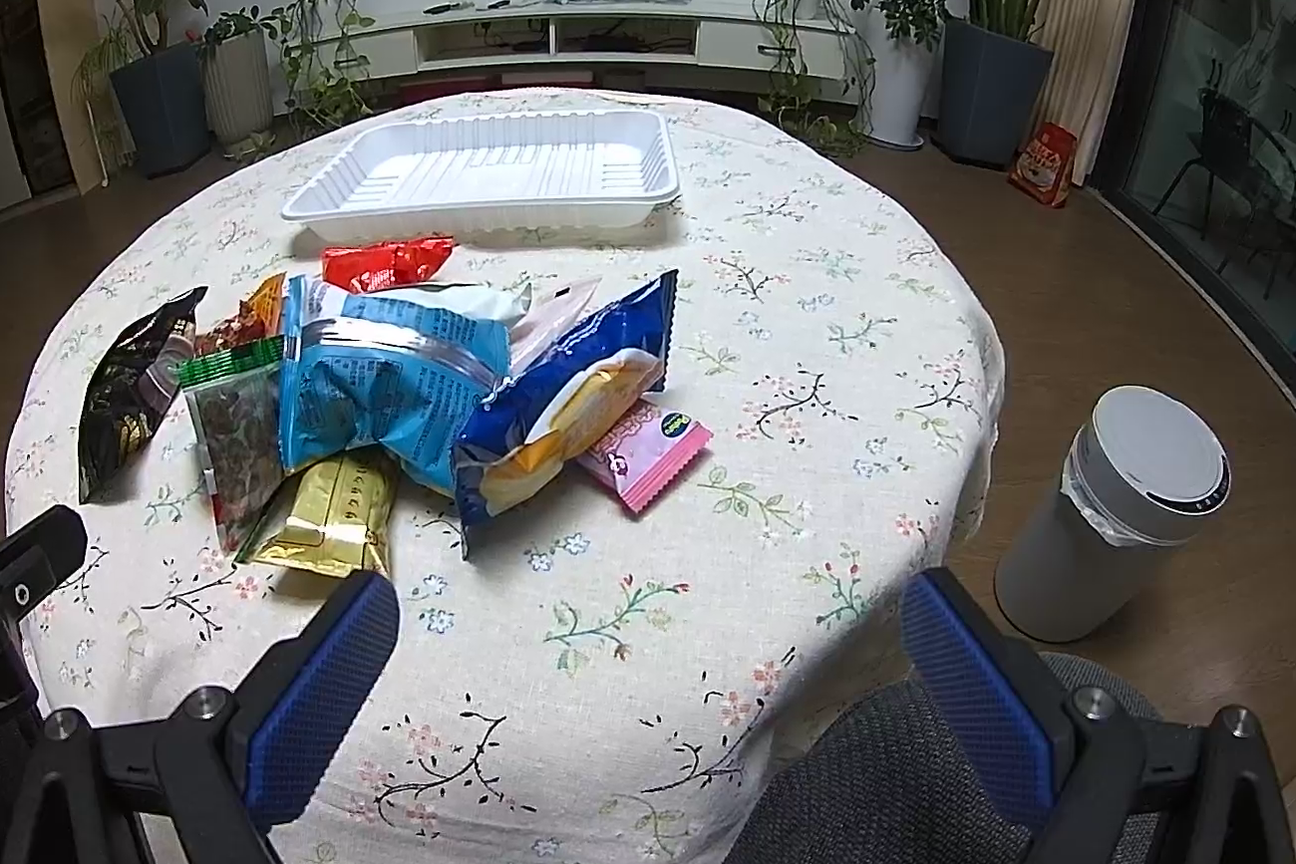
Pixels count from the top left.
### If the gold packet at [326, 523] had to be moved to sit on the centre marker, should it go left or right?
Right

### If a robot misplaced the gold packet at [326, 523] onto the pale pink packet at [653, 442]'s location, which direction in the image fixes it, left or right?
Left

